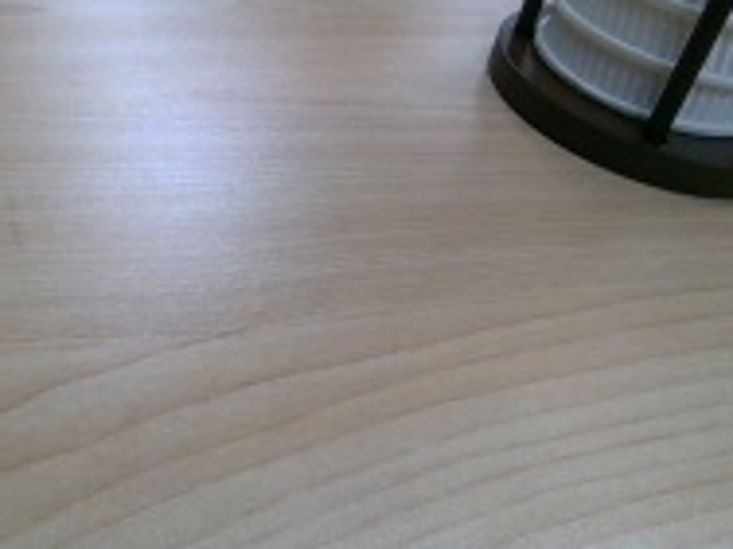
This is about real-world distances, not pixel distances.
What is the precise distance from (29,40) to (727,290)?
0.206 meters

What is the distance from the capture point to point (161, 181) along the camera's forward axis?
0.676 ft

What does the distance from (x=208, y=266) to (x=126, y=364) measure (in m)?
0.035

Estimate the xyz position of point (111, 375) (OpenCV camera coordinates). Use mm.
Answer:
(-49, 19, 156)

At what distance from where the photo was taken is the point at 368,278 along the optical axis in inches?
7.82

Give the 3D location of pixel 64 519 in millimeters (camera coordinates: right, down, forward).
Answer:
(-49, 40, 132)

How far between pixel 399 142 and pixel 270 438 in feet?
0.389

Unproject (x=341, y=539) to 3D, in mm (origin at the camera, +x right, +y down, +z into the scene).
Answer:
(-5, 45, 145)

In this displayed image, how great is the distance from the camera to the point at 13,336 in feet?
0.513

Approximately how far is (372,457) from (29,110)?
0.427ft

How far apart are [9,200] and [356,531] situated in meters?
0.108

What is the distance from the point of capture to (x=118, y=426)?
14.8cm

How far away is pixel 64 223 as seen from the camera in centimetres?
18.4

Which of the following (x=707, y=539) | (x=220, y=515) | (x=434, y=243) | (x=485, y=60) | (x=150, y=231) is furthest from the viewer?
(x=485, y=60)

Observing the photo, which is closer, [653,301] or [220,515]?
[220,515]

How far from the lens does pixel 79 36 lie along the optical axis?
0.249 meters

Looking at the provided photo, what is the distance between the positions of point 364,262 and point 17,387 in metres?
0.086

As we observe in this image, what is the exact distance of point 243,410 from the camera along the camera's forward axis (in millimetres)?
159

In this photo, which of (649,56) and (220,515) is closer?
(220,515)

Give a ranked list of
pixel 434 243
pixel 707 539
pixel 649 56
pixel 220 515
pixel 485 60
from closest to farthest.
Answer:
pixel 220 515, pixel 707 539, pixel 434 243, pixel 649 56, pixel 485 60

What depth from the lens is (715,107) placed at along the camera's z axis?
26.8 centimetres

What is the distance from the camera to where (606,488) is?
0.559 feet

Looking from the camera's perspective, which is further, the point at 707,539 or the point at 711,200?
the point at 711,200
